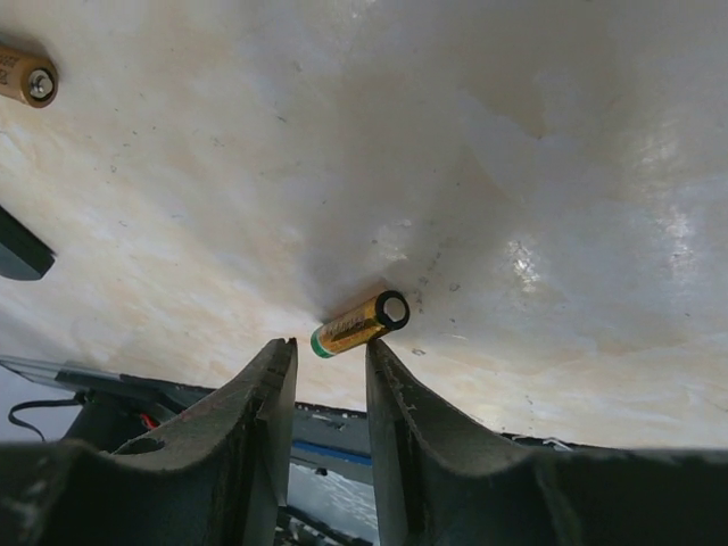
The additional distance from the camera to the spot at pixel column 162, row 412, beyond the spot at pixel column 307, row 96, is 296 millimetres.
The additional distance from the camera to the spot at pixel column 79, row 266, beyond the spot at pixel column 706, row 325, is 99 millimetres.
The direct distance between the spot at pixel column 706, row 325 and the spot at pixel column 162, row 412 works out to 375 millimetres.
